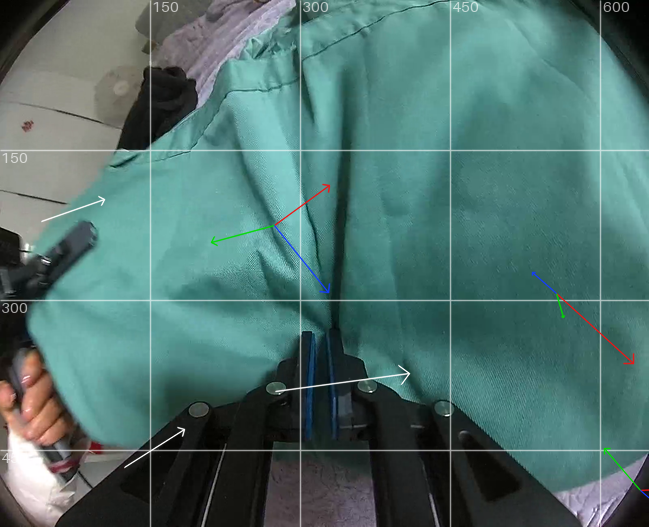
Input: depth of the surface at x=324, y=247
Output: 13.1 cm
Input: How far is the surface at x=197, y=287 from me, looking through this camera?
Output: 12.9 cm
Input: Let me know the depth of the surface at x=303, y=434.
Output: 6.6 cm
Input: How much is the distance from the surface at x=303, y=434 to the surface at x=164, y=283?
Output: 11.8 cm
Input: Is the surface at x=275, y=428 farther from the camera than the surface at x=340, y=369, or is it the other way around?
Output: the surface at x=340, y=369
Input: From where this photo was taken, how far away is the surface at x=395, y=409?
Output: 6.7 cm
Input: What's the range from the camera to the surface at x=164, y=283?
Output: 13.0 cm
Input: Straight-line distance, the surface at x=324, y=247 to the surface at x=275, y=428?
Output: 9.2 cm
